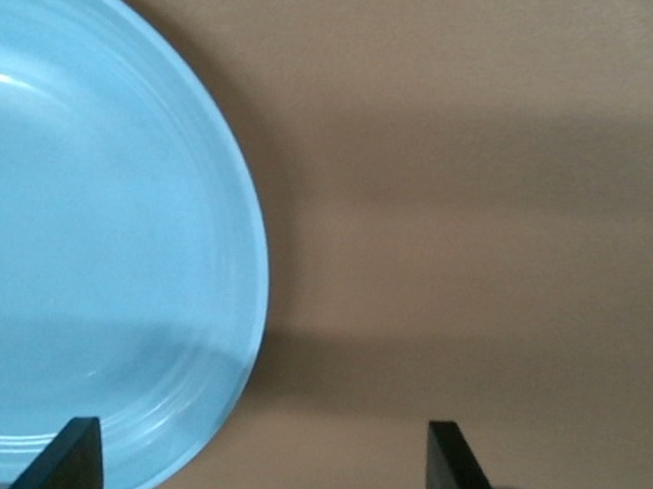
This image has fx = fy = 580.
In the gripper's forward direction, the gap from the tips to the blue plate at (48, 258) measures 0.04 m.
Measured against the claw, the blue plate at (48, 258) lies left.
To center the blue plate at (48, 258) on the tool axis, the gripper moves 0.08 m to the left and 0.05 m up.
